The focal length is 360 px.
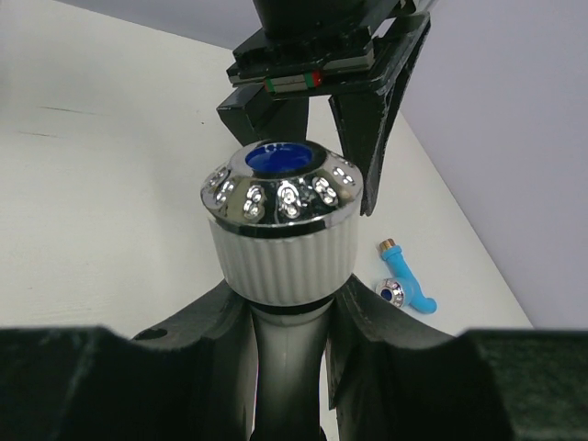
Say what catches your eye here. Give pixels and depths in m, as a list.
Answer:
- blue faucet [404,280]: 0.437 m
- white faucet [283,221]: 0.075 m

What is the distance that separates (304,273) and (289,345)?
0.030 meters

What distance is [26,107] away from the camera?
0.363 meters

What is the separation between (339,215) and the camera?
7.9cm

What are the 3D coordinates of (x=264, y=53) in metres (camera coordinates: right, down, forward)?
(-0.015, -0.085, 0.177)

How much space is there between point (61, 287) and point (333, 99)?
0.862 feet

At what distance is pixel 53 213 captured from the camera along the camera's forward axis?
12.46 inches

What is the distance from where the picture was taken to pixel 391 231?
0.534 meters

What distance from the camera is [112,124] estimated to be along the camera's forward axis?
402mm

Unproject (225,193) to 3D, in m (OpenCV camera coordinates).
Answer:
(-0.016, -0.007, 0.082)

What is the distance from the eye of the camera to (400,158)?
673 millimetres

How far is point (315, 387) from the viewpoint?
111mm

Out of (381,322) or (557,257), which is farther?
(557,257)

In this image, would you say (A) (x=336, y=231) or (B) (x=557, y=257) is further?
(B) (x=557, y=257)

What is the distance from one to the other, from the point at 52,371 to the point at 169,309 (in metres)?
0.307

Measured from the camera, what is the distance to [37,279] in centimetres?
28.2

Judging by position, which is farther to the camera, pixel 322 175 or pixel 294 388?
pixel 294 388

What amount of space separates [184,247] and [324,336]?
279 millimetres
